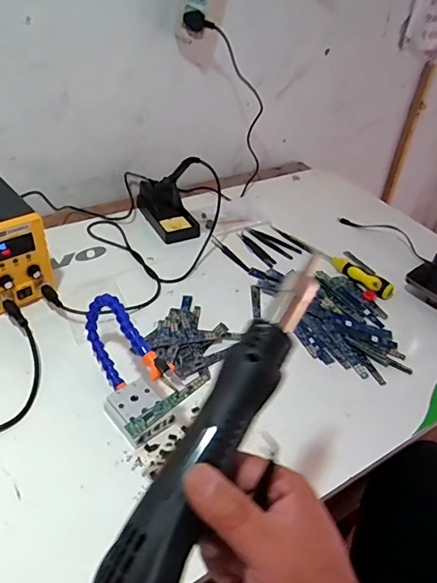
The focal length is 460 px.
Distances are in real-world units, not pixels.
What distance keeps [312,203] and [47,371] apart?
2.120 feet

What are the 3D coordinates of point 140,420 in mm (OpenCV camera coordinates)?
(-72, 120, 427)

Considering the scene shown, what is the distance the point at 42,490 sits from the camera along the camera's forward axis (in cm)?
47.1

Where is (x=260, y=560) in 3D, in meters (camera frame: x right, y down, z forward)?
(0.021, 0.134, 0.229)

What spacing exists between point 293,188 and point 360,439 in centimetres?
62.0

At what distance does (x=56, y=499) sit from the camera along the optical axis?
0.466 meters

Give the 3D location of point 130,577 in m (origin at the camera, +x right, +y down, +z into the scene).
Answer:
(-0.043, 0.141, 0.226)

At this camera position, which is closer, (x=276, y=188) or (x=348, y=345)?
(x=348, y=345)

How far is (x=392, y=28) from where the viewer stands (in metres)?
1.100

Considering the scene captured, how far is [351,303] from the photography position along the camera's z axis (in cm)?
71.5

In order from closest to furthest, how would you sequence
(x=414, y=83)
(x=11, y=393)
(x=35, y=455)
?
1. (x=35, y=455)
2. (x=11, y=393)
3. (x=414, y=83)

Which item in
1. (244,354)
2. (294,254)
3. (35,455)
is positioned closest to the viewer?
(244,354)

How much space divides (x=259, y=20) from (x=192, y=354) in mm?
724

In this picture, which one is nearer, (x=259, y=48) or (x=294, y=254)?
(x=294, y=254)

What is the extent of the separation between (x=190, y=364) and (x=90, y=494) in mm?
197

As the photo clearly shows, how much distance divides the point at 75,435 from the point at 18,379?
0.114m

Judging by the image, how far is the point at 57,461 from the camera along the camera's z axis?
495 millimetres

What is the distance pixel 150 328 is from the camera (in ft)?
2.141

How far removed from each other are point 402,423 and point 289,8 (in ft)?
2.702

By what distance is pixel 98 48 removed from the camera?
0.861m

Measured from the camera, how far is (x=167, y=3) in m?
0.835

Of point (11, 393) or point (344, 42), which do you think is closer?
point (11, 393)

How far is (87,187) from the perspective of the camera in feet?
3.237
